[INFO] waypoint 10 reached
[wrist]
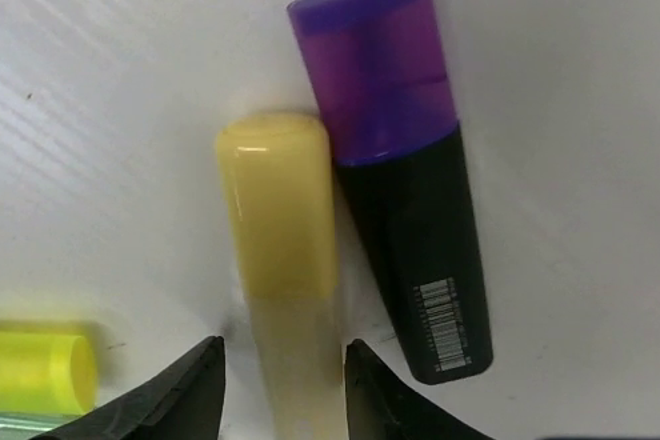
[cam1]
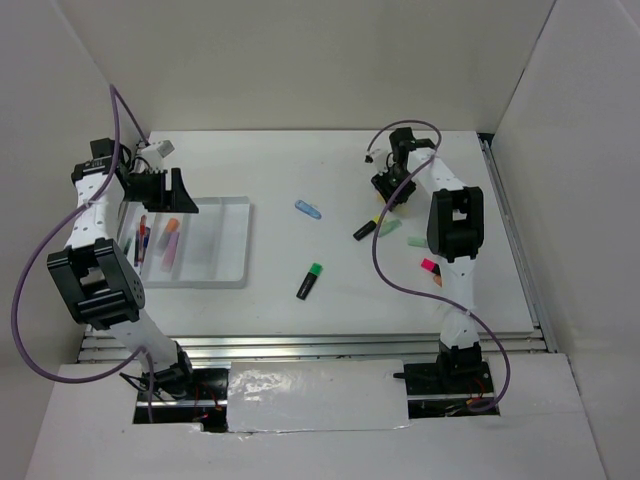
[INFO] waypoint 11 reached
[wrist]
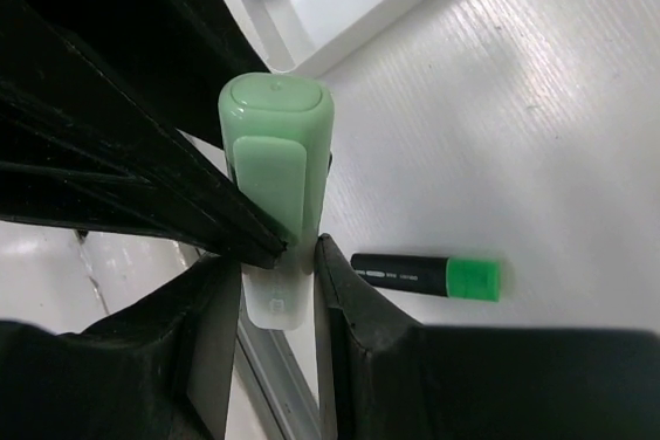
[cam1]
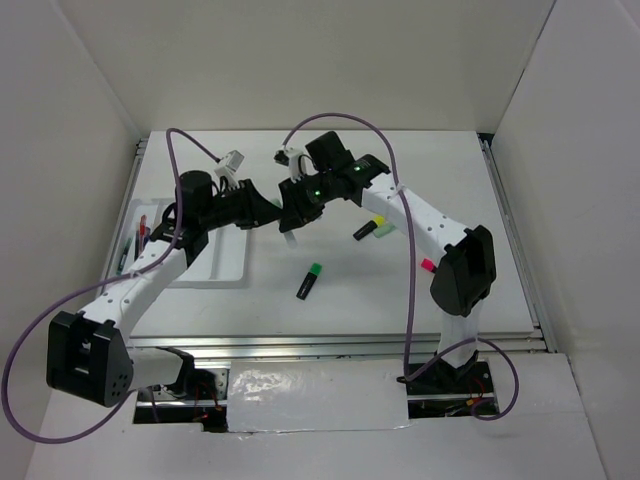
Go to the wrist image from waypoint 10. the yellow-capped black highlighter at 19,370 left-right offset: left: 7 cm
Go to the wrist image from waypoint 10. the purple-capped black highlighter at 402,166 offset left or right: right: 3 cm
